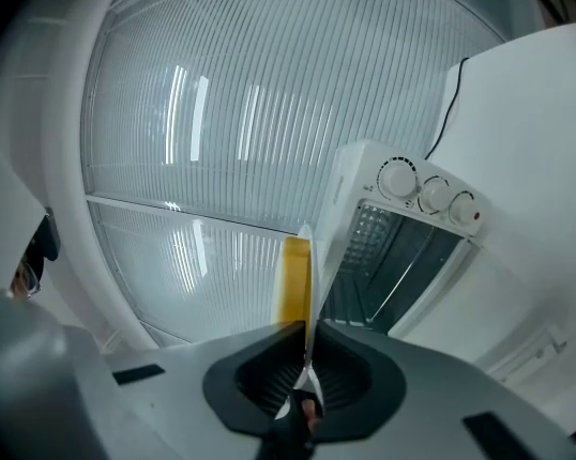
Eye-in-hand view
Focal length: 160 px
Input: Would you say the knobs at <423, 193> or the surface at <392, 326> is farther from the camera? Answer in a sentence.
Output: The farther one is the surface at <392, 326>.
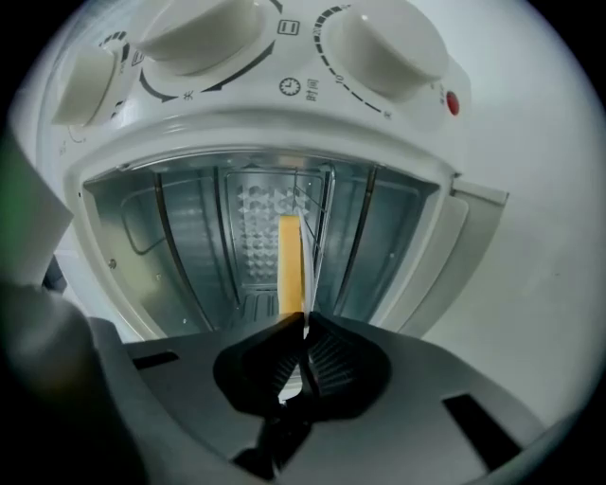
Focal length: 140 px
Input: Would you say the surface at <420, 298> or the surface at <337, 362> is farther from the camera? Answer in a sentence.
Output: The farther one is the surface at <420, 298>.
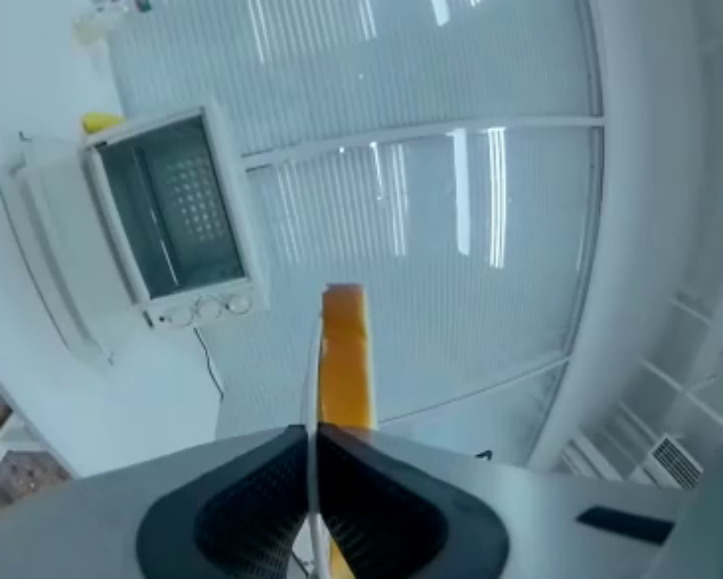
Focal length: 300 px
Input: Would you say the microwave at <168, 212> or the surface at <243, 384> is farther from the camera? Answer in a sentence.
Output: The farther one is the surface at <243, 384>.
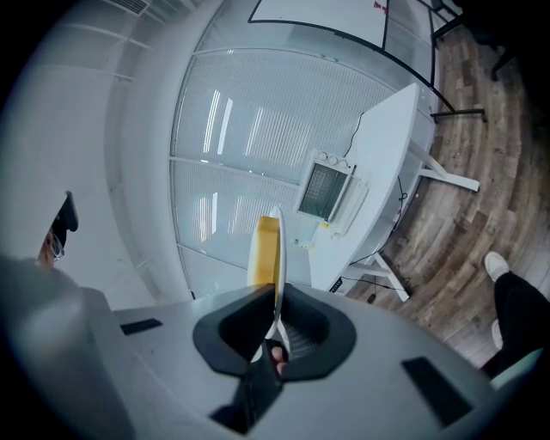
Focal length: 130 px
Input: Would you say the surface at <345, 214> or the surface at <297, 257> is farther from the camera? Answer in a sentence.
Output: The farther one is the surface at <297, 257>.
